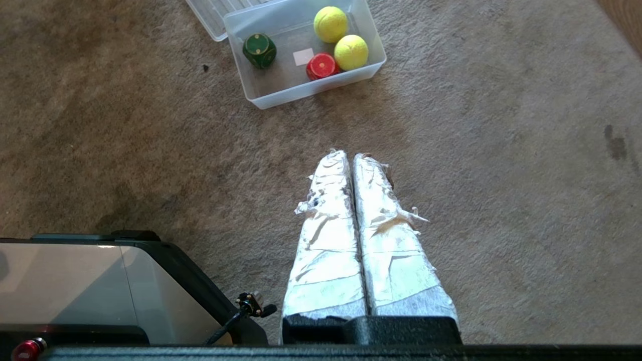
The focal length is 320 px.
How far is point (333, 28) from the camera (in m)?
0.621
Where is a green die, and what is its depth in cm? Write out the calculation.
Position in the image: (259, 49)
Edge pixels: (248, 38), (272, 62)
Size in pixels = √((272 - 248)² + (62 - 38)²) = 34 px
Real size ≈ 6.1 cm
Distance from the camera = focal length · real size / size in pixels = 320 · 6.1 / 34 = 57.4 cm
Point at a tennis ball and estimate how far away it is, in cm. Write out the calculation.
Position in the image: (331, 19)
Edge pixels: (314, 24), (347, 24)
Size in pixels = 347 - 314 = 33 px
Real size ≈ 6.5 cm
Distance from the camera = focal length · real size / size in pixels = 320 · 6.5 / 33 = 63.0 cm
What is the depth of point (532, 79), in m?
0.664
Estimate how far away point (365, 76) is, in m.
0.632
